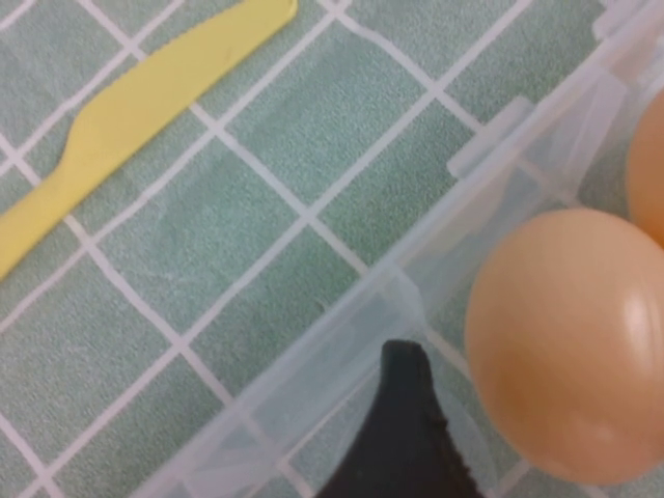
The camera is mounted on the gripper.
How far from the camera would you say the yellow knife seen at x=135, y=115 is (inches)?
8.0 in
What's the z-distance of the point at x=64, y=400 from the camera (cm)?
18.4 cm
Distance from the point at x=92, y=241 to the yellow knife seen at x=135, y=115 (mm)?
42 mm
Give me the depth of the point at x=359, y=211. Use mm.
180 mm
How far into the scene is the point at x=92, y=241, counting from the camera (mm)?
195 mm
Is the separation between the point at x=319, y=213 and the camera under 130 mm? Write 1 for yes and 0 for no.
0
